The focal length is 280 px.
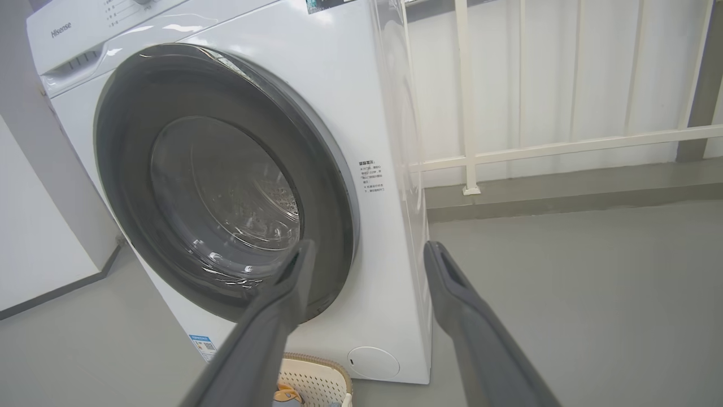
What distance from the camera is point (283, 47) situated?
0.342 metres

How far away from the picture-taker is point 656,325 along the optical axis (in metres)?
0.587

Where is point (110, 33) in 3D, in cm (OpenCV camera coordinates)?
(-37.2, -28.7, 39.4)

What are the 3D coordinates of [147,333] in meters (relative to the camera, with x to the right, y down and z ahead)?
(-0.758, 0.383, 0.974)

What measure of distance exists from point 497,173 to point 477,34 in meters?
0.597

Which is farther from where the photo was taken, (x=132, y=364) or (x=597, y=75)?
(x=597, y=75)

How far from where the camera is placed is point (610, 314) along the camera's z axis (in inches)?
25.33

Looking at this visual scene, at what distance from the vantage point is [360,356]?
578 millimetres

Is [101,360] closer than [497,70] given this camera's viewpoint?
Yes

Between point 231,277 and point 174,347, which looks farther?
point 174,347

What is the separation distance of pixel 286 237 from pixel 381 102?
301mm

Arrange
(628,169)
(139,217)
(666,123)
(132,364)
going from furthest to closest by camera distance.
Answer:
(628,169) > (666,123) > (132,364) > (139,217)

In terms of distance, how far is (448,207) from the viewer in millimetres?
1201

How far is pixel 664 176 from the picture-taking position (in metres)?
1.003

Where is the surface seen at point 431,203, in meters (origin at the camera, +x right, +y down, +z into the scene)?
(0.320, -0.104, 1.249)

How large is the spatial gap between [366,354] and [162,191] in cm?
50.6

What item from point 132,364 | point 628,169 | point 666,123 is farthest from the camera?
point 628,169

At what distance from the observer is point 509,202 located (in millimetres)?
1117

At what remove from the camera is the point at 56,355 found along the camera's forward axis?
3.182ft

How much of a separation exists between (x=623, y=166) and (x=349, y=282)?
1374 mm

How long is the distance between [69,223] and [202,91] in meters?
1.683

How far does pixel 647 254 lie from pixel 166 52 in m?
1.206

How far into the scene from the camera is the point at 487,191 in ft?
4.081
